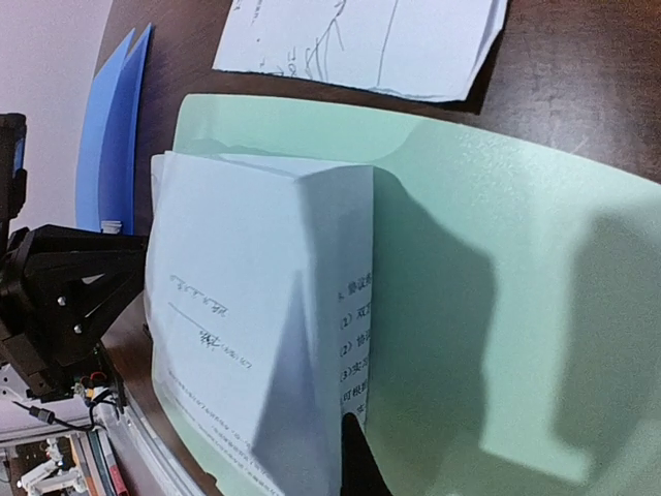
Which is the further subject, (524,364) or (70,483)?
(70,483)

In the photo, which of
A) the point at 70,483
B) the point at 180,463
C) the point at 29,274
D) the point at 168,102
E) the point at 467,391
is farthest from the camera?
the point at 70,483

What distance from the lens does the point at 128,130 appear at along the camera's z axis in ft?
0.87

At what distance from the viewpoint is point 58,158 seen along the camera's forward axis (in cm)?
50.8

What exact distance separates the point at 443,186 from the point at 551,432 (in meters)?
0.07

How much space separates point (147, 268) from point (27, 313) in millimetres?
78

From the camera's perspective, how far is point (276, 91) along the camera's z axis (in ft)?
0.44

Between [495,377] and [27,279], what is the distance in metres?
0.21

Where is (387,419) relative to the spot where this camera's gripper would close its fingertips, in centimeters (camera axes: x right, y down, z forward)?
(1.6, 0.1, 0.7)

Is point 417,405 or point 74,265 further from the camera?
point 74,265

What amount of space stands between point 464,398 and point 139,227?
0.26 m

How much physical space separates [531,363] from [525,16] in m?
0.09

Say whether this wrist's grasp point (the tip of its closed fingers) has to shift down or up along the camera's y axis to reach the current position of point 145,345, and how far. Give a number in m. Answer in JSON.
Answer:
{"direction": "down", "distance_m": 0.031}

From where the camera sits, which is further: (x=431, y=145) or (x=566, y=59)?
(x=431, y=145)

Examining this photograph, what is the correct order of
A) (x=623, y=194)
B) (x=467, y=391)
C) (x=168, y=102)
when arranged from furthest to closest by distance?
(x=168, y=102)
(x=467, y=391)
(x=623, y=194)

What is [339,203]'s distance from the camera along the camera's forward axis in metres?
0.10

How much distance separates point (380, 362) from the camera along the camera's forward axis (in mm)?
102

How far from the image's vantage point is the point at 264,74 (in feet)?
0.45

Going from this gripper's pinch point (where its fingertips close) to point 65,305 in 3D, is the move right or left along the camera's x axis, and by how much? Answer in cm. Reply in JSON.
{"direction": "left", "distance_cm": 15.0}

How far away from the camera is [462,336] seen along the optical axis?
0.278 feet

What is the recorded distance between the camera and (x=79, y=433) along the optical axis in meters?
0.61

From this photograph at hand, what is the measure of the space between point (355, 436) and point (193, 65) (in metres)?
0.21

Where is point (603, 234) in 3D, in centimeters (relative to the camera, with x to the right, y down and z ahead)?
(5.8, -0.3, 6.0)

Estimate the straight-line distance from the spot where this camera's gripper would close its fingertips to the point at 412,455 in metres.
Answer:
0.03

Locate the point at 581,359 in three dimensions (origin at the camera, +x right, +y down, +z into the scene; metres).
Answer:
(0.057, 0.025, 0.063)

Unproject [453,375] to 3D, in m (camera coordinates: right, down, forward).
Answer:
(0.032, 0.034, 0.086)

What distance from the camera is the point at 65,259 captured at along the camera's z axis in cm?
15.3
